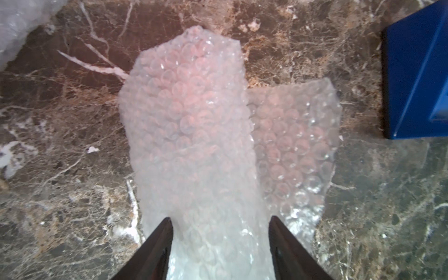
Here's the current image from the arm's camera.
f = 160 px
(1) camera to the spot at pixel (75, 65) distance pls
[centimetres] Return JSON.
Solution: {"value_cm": 14.0}
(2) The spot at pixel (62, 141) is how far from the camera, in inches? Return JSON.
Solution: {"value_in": 5.4}
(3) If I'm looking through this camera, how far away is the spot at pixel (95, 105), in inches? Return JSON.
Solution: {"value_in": 5.7}
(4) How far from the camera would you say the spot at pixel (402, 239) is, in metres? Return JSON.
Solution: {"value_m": 0.238}
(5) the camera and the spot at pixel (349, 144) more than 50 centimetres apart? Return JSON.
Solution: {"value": false}
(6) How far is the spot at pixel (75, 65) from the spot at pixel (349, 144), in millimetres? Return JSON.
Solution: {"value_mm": 321}
